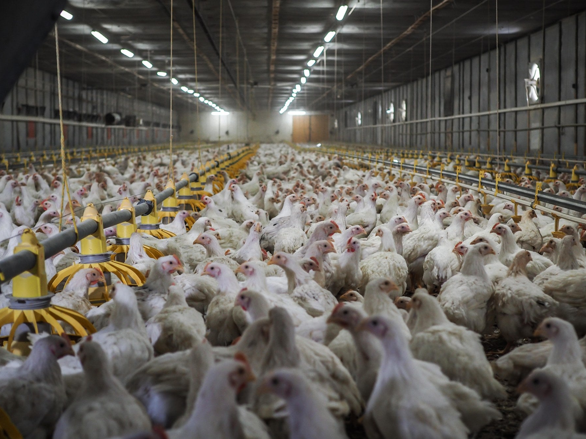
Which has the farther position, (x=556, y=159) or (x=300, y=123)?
(x=300, y=123)

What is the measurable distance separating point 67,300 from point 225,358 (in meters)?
1.57

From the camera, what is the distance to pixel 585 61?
48.9 feet

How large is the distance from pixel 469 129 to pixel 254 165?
29.8 feet

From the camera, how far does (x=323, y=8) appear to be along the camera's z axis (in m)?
14.7

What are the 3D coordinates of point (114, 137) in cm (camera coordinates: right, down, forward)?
(-1220, -562, 3988)

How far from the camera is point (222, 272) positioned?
12.3 ft

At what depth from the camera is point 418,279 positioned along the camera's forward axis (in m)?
5.74

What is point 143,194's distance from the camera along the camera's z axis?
7004 mm

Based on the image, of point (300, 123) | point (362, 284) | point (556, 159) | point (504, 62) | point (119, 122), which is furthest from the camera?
point (300, 123)

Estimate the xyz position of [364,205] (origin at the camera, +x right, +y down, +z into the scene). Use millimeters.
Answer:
(989, -190, 8058)

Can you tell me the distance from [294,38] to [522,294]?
54.0ft

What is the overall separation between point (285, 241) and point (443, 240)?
1.58 m

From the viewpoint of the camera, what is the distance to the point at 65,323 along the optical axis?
324 centimetres

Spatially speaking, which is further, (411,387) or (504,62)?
(504,62)

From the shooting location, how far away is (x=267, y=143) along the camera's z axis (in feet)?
161

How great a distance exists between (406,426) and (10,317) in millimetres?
1921

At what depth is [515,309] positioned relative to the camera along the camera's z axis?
12.4ft

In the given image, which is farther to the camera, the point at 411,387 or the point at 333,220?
the point at 333,220

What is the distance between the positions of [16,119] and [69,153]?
19.8 feet

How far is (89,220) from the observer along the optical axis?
11.4 feet

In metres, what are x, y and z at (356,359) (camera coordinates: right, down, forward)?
(0.29, 0.65, 2.70)

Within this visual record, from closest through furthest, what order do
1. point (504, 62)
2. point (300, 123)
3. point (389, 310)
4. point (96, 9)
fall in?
point (389, 310) → point (96, 9) → point (504, 62) → point (300, 123)
